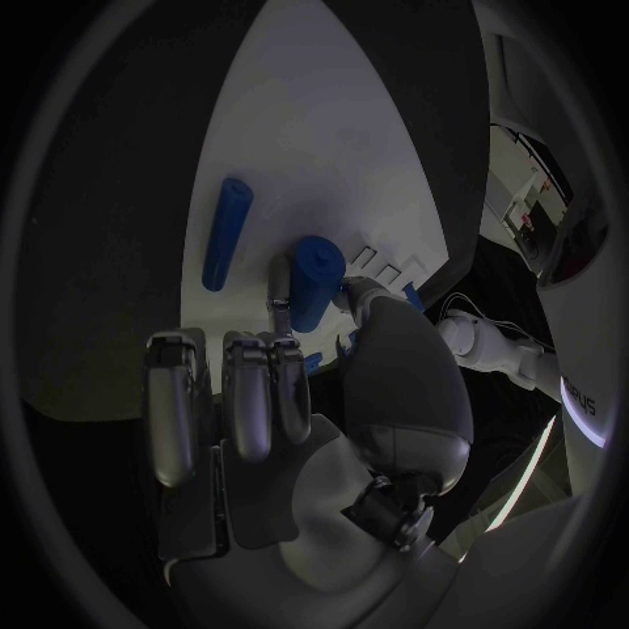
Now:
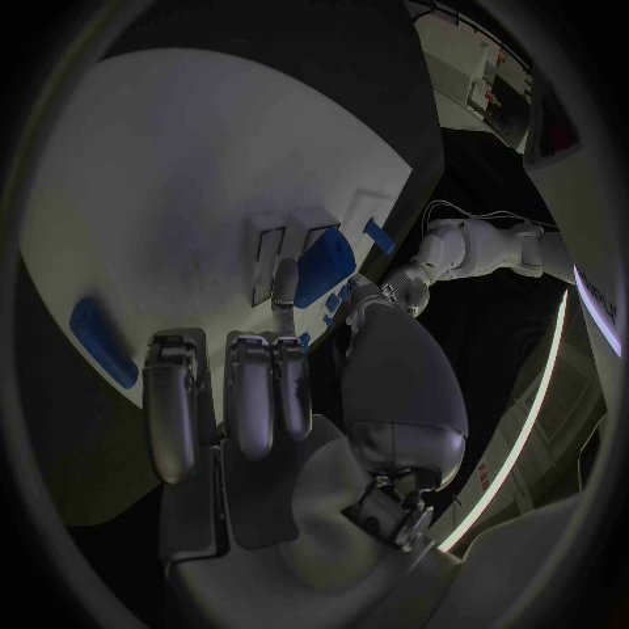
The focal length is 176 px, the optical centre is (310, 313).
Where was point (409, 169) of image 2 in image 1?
[447, 257]
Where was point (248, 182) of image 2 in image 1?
[371, 209]
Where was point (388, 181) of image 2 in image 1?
[431, 259]
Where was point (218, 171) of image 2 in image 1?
[364, 189]
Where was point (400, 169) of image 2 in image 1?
[440, 255]
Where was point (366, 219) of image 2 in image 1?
[408, 281]
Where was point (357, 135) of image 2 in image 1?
[429, 217]
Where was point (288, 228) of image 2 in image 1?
[374, 255]
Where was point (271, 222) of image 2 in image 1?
[368, 244]
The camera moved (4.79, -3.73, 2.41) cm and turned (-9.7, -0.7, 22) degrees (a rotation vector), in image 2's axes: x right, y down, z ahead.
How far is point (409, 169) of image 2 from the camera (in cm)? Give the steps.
Match in image 1: (447, 257)
Lens distortion: too large to triangulate
Depth ~ 21.6 cm
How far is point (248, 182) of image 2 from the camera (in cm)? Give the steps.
Match in image 1: (371, 209)
Lens distortion: too large to triangulate
Depth ~ 7.8 cm
